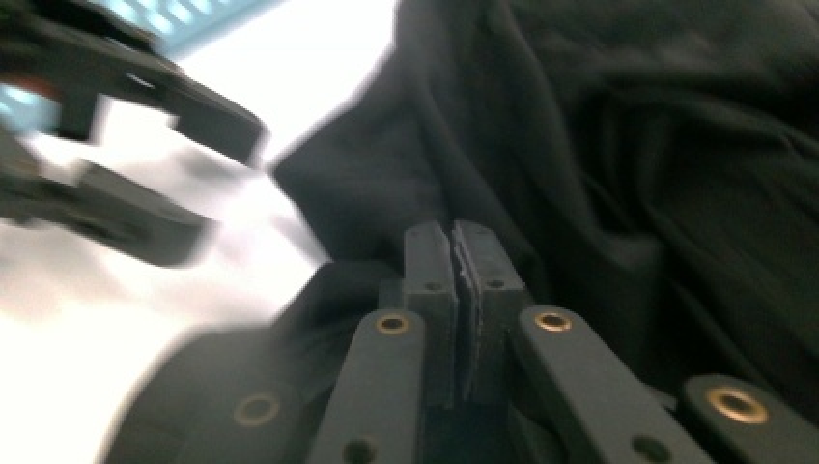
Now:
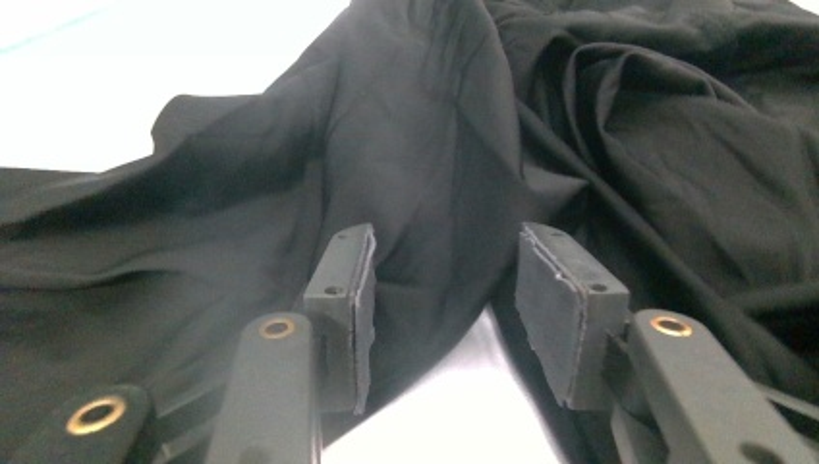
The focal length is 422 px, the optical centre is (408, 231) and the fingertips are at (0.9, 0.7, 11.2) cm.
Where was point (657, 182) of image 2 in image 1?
[718, 263]
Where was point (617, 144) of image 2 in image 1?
[663, 218]
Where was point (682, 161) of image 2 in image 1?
[751, 234]
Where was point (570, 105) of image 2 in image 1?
[613, 168]
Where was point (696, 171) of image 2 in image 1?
[767, 246]
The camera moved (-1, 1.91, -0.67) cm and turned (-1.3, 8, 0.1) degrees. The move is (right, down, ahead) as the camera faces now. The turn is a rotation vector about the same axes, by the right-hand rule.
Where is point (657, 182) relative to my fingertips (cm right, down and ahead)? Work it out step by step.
Same point in image 1: (718, 263)
Lens distortion: small
Corrected for the turn = (718, 263) rotated by (1.3, -8, -0.1) degrees = (635, 251)
Parallax in y = 251 − 182 = 69 px
Pixels from centre = 251 − 231 = 20 px
Depth = (focal length × move down − pixels from centre × move ahead) ÷ parallax = (422 × 1.91 − 20 × (-0.67)) ÷ 69 = (806.02 − (-13.4)) ÷ 69 = 819.42 ÷ 69 = 11.9 cm
Right of the camera = (x − centre x) × depth ÷ focal length = (657 − 408) × 11.9 ÷ 422 = 7.0 cm
Down from the camera = (y − centre y) × depth ÷ focal length = (182 − 231) × 11.9 ÷ 422 = -1.4 cm
Offset = (right, down, depth) − fingertips = (7.0, -1.4, 11.9) − (0.9, 0.7, 11.2) = (6.1, -2.1, 0.7) cm
Is that point where the fingertips would close? no
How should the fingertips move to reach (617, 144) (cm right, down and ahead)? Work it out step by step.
Same point in image 1: (663, 218)
Lens distortion: small
Corrected for the turn = (663, 218) rotated by (1.3, -8, -0.1) degrees = (589, 209)
Parallax in y = 209 − 144 = 65 px
Pixels from centre = 209 − 231 = -22 px
Depth = (focal length × move down − pixels from centre × move ahead) ÷ parallax = (422 × 1.91 − (-22) × (-0.67)) ÷ 65 = (806.02 − 14.74) ÷ 65 = 791.28 ÷ 65 = 12.2 cm
Right of the camera = (x − centre x) × depth ÷ focal length = (617 − 408) × 12.2 ÷ 422 = 6.0 cm
Down from the camera = (y − centre y) × depth ÷ focal length = (144 − 231) × 12.2 ÷ 422 = -2.5 cm
Offset = (right, down, depth) − fingertips = (6.0, -2.5, 12.2) − (0.9, 0.7, 11.2) = (5.1, -3.2, 1.0) cm
Is that point where the fingertips would close? no
